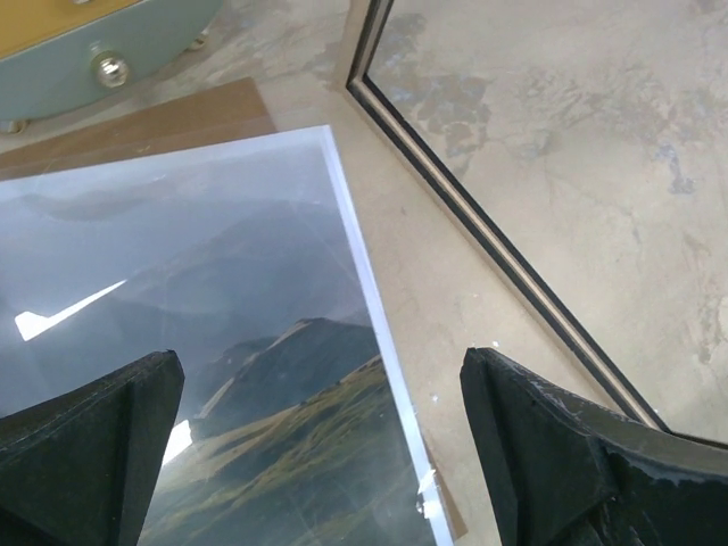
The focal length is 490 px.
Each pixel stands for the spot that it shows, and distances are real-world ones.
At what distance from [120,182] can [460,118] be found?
0.966 feet

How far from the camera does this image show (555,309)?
437 mm

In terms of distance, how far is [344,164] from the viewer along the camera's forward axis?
0.412m

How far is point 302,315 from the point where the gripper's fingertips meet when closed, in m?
0.231

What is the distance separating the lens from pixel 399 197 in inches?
16.51

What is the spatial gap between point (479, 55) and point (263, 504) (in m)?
0.433

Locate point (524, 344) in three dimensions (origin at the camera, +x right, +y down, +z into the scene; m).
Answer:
(0.138, 0.061, 0.423)

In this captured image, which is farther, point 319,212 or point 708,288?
point 708,288

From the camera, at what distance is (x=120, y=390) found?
0.107 meters

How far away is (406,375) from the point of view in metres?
0.391

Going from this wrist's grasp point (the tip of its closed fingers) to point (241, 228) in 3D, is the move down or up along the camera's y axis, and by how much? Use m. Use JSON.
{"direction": "up", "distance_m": 0.061}

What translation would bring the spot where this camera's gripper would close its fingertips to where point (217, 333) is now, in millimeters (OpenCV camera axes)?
(-96, 19, 210)

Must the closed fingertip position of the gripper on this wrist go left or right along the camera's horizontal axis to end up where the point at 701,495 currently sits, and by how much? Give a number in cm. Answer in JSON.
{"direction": "right", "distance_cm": 5.0}

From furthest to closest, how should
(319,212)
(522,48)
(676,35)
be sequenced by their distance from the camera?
(676,35)
(522,48)
(319,212)

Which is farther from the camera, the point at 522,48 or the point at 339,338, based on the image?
the point at 522,48

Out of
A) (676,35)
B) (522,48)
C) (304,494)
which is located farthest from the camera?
(676,35)

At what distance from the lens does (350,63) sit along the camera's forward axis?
1.349ft

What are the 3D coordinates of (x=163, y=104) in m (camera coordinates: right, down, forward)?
(-0.158, -0.133, 0.379)

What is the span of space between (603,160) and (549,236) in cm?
10.4

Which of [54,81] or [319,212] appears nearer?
[54,81]

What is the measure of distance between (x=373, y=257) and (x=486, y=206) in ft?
0.383

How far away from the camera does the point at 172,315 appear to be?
35.1 centimetres

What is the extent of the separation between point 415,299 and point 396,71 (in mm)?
208

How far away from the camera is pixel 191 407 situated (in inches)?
13.52

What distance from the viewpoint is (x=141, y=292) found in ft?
1.145

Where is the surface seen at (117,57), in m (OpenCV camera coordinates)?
(-0.164, -0.144, 0.319)

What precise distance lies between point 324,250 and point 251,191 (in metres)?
0.074
